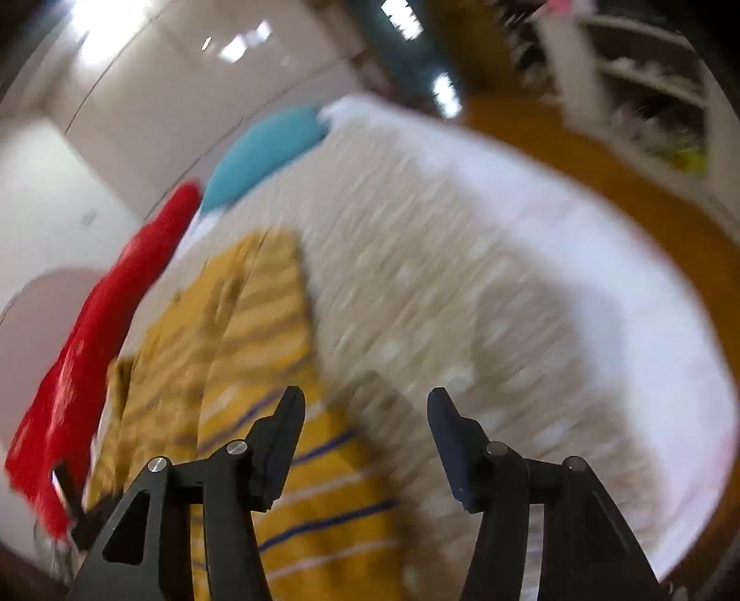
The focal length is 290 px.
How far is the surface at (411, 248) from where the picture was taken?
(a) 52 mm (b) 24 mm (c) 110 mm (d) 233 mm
d

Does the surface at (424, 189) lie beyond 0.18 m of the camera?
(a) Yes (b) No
a

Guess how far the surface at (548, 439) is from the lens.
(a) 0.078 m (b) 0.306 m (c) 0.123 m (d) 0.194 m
c

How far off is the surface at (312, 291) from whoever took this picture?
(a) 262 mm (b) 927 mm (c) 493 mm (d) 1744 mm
a

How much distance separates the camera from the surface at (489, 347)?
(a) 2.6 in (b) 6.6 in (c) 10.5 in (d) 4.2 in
b

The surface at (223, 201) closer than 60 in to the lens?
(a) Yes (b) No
a

